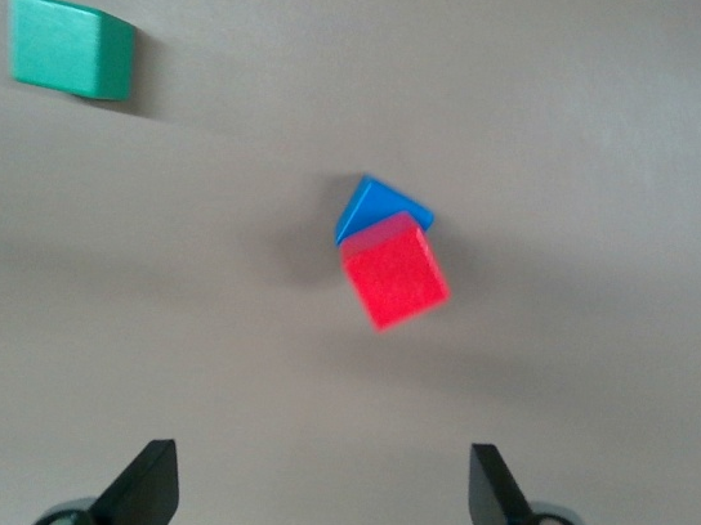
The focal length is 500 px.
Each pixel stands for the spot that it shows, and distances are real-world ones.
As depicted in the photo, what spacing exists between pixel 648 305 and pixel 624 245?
0.194ft

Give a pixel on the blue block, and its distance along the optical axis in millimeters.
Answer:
[378, 206], 327 millimeters

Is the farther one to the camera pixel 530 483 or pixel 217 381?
pixel 530 483

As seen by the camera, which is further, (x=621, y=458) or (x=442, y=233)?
(x=621, y=458)

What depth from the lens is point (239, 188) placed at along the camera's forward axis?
1.205 feet

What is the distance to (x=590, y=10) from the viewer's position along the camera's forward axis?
0.341m

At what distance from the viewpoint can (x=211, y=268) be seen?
0.383 metres

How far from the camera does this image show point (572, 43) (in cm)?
34.6

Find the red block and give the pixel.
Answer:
(394, 272)

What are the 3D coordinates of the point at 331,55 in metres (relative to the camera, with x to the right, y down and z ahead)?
(-0.013, -0.142, 0.345)

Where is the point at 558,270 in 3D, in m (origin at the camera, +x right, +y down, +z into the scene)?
(0.165, 0.007, 0.392)

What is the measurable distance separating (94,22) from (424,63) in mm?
206

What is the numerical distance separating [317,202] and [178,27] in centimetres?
14.9

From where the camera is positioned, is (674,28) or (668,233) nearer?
(674,28)

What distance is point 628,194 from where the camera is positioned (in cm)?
37.7

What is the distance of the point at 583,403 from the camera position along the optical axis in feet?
1.396

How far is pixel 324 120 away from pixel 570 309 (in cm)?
24.6

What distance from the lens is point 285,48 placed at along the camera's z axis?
1.124 ft

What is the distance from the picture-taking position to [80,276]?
0.382 m
